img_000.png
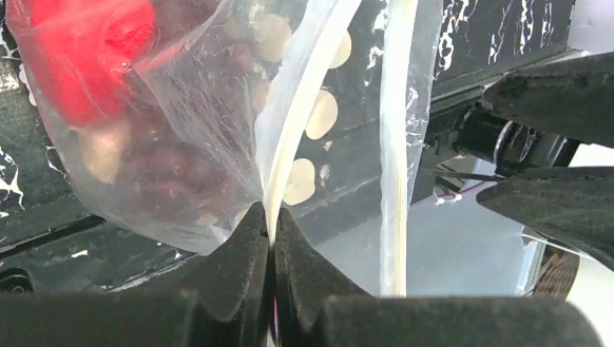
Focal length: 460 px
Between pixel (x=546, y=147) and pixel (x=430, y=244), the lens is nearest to pixel (x=546, y=147).
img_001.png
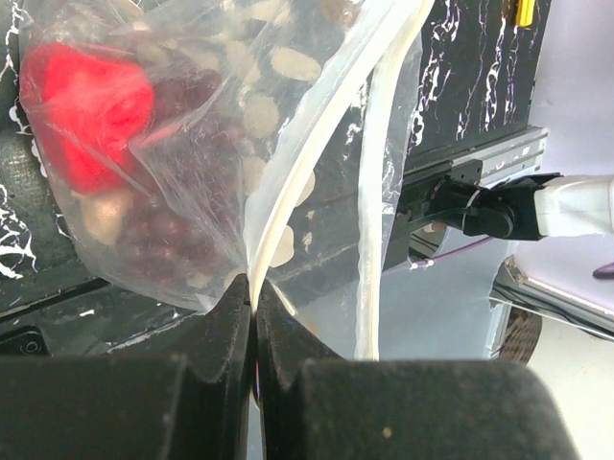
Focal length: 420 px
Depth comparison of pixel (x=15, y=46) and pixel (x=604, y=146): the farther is pixel (x=604, y=146).
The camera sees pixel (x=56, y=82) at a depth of 24 cm.
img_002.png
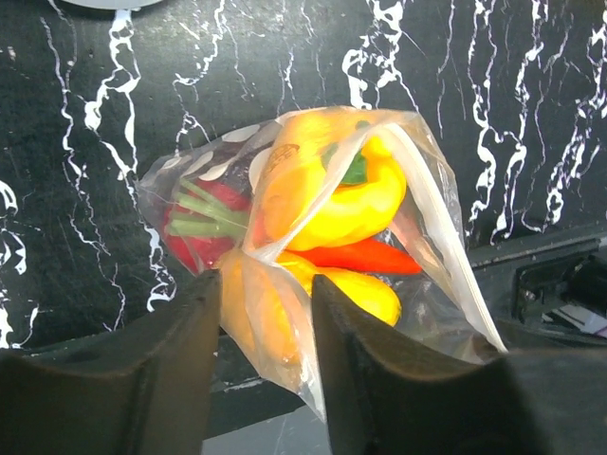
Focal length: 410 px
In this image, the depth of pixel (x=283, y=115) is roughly 35 cm.
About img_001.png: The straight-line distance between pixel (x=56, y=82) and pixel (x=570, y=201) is 48 cm.
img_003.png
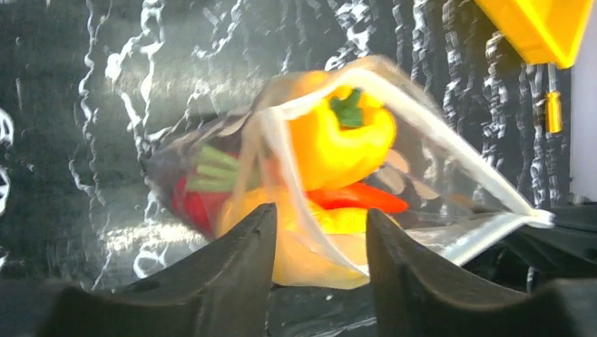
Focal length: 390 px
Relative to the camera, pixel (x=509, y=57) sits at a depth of 59 cm.
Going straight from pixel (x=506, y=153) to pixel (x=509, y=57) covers 15 cm.
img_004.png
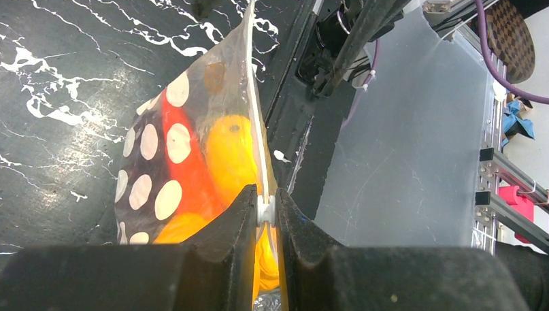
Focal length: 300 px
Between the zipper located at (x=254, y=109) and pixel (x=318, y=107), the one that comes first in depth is the zipper located at (x=254, y=109).
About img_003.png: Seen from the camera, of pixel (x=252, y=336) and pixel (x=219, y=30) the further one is pixel (x=219, y=30).
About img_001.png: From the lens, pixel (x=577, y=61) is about 68 cm away.
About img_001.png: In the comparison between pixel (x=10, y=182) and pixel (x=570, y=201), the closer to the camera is pixel (x=10, y=182).
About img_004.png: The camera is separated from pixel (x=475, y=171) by 66 cm.
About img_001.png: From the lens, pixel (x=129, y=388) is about 3 cm away.
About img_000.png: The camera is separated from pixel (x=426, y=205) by 61 cm.
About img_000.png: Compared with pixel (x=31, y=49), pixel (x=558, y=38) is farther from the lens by 42 cm.
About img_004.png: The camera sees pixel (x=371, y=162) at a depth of 50 cm.
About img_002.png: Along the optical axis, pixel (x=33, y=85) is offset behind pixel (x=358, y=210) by 8 cm.
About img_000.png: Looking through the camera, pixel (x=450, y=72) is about 54 cm away.
